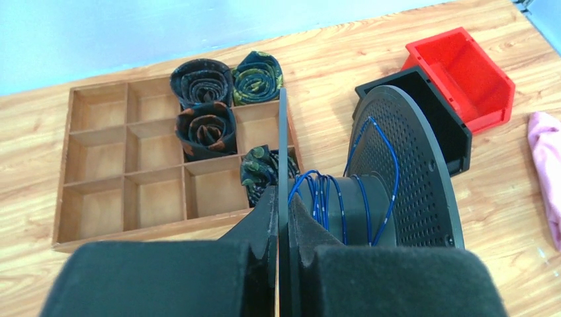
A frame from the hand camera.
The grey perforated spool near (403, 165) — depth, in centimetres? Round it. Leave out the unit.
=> 15
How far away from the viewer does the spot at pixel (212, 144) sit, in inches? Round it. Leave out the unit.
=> 17
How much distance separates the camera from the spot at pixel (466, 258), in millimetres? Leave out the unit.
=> 34
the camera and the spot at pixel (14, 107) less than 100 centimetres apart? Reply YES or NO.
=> YES.
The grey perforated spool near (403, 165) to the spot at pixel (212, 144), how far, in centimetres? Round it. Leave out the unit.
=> 33
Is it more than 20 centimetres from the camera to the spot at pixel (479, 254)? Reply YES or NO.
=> YES.
